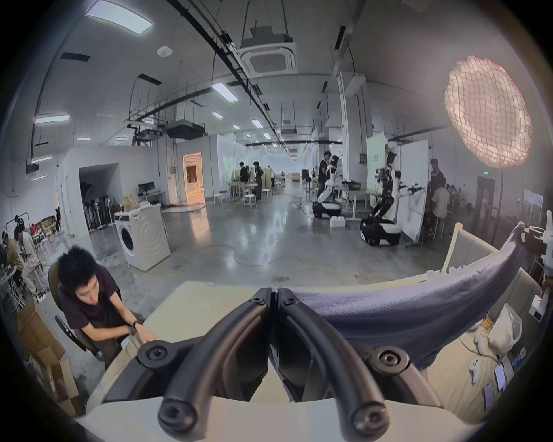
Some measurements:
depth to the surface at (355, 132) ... 4.697 meters
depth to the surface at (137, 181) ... 4.878 meters
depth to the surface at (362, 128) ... 4.579 meters
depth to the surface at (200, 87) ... 3.527 meters
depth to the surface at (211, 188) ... 6.469 meters
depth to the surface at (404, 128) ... 4.843 meters
